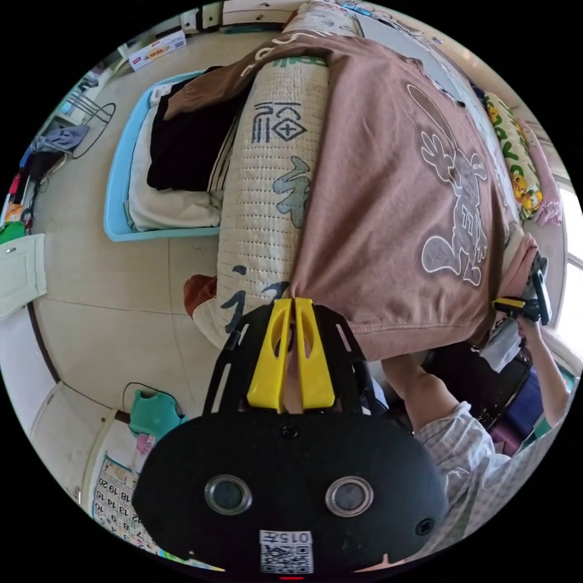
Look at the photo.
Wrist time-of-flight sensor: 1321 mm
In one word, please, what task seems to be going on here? Folding
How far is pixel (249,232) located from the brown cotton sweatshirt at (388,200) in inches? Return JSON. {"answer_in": 5.7}
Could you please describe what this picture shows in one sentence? A fisheye view from a gripper with yellow jaws shows a brown sweatshirt with a rabbit design spread on a bed, with a light blue basket of clothes beside it on a tiled floor.
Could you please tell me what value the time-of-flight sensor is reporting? 1321 mm
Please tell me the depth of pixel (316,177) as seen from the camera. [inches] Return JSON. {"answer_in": 5.2}
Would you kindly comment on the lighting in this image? The room is lit by soft daylight, with a bright area at the right edge.
